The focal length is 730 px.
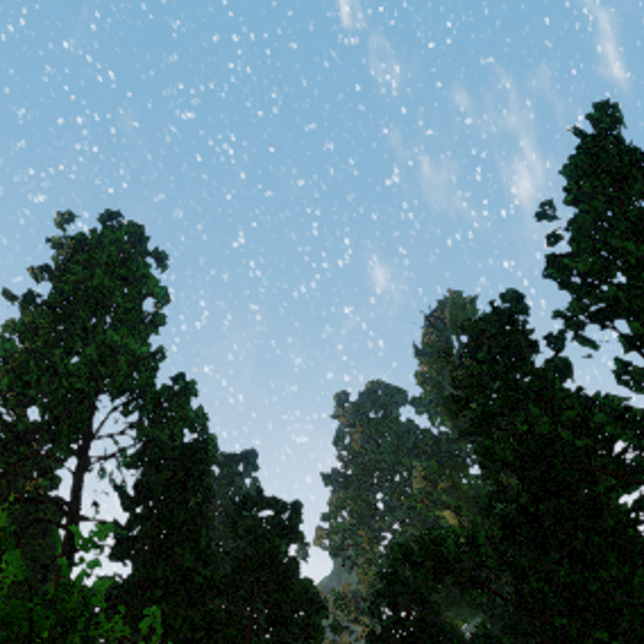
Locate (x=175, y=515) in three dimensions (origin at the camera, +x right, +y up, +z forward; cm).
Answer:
(-860, -1143, 4080)

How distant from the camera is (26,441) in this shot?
4624cm

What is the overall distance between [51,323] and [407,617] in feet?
99.9

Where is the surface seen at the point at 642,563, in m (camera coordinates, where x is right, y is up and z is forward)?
(13.58, -10.63, 33.23)

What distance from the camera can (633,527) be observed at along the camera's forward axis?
111 feet

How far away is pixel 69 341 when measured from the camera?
5049 centimetres

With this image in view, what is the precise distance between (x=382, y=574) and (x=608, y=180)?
83.6ft

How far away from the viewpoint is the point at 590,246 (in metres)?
39.1

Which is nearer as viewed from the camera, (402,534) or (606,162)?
(606,162)

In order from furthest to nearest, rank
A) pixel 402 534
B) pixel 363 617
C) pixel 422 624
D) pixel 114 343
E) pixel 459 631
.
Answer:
pixel 402 534, pixel 363 617, pixel 459 631, pixel 114 343, pixel 422 624

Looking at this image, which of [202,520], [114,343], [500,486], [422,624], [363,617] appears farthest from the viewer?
[363,617]

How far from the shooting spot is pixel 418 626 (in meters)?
40.3

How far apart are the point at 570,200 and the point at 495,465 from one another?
15872 millimetres

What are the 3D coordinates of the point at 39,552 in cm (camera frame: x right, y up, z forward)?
(-2297, -1884, 5493)

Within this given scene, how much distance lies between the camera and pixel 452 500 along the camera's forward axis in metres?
72.9

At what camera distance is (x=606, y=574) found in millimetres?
30815

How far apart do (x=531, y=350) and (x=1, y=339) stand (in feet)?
116

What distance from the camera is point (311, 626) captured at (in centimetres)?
4053

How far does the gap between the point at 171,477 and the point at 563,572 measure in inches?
880

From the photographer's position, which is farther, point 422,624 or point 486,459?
point 422,624

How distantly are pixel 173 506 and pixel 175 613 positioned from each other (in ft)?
19.7

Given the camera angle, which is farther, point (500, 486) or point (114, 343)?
point (114, 343)

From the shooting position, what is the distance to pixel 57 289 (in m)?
55.3
